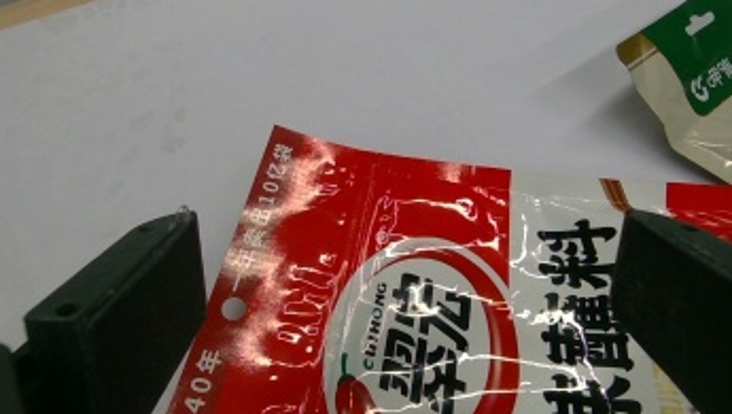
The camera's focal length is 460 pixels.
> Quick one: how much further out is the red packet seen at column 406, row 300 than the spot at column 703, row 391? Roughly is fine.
9 centimeters
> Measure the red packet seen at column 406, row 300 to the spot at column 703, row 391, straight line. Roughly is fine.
10 centimeters
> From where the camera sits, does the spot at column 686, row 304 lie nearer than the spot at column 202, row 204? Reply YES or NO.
YES
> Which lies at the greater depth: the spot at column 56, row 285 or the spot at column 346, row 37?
the spot at column 346, row 37
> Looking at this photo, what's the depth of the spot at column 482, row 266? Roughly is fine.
17 centimeters
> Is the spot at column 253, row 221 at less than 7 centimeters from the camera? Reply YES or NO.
NO
